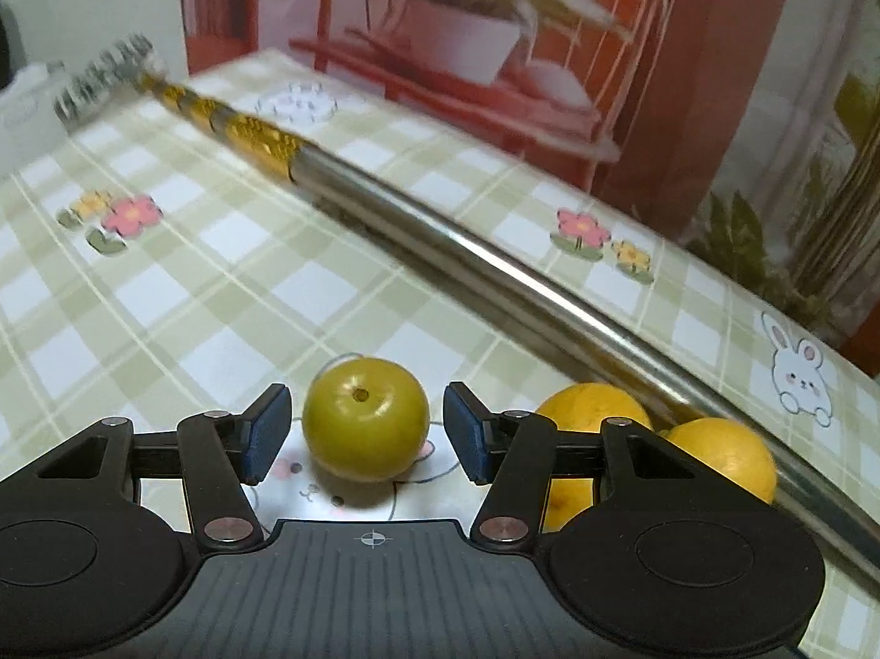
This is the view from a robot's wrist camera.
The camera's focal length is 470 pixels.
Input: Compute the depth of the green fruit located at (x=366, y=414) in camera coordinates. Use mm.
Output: 158 mm
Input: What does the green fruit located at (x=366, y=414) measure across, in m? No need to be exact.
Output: 0.05 m
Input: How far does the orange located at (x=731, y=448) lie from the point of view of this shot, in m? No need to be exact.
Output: 0.14 m
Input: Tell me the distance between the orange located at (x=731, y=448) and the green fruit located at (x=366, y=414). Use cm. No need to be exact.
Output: 15 cm
